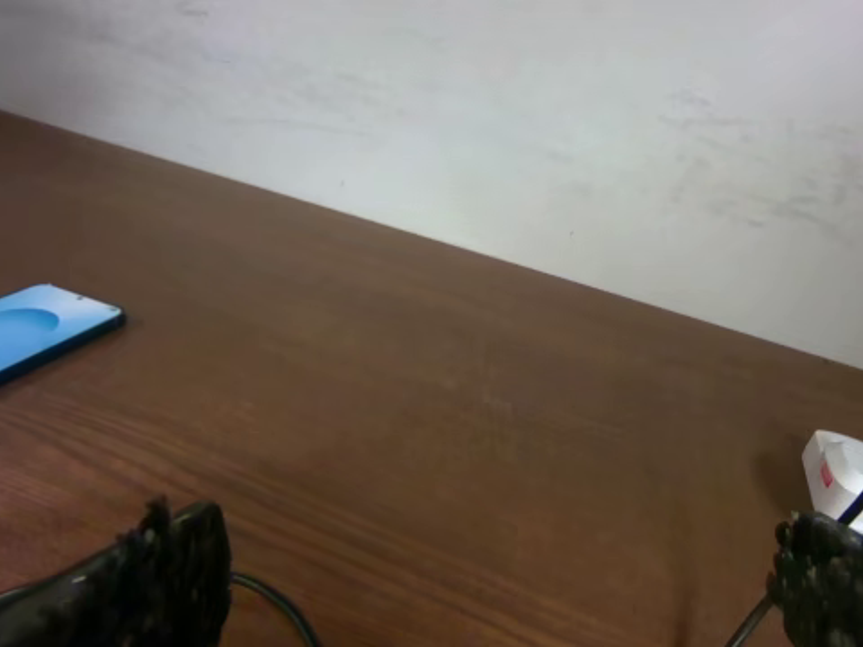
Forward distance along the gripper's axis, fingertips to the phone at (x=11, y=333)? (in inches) 9.9 in from the fingertips.
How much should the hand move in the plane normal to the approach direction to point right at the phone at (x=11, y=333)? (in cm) It's 31.5 cm to the left and 8.6 cm down.
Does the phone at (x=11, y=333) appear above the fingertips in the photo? Yes.
